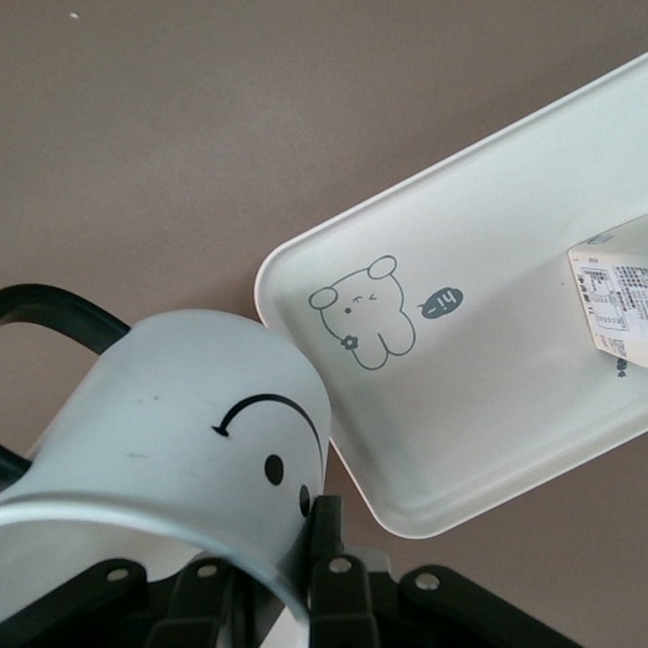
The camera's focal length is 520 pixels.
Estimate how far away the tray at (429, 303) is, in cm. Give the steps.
True span ≈ 22.0 cm
Edges: (467, 149), (621, 442)
Span in pixels = √((621 − 467)² + (442 − 149)²) = 331 px
Depth = focal length × true span ÷ span in pixels = 520 × 22.0 ÷ 331 = 34.6 cm
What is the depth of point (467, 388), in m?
0.345
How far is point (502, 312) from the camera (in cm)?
33.6
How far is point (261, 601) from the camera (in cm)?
11.7
